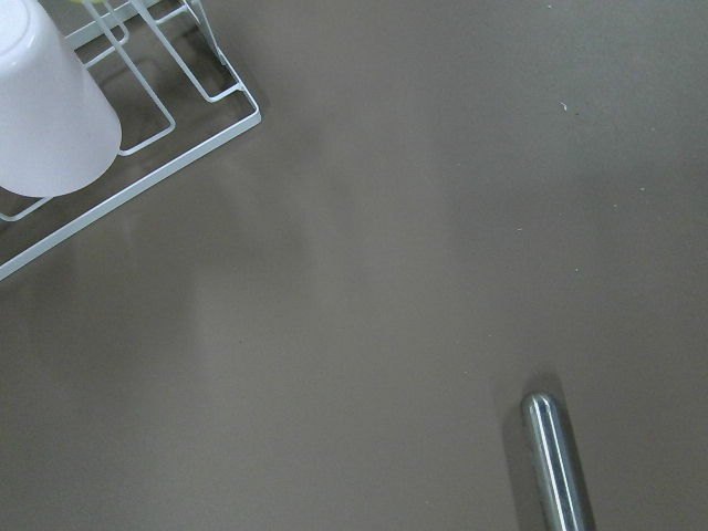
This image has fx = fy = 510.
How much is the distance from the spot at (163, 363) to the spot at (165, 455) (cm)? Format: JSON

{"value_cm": 6}

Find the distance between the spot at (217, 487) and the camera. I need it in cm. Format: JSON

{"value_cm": 33}

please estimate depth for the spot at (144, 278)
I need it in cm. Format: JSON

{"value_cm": 36}

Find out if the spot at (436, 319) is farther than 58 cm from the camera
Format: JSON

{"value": false}

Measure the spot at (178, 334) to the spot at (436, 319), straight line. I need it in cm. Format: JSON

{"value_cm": 18}

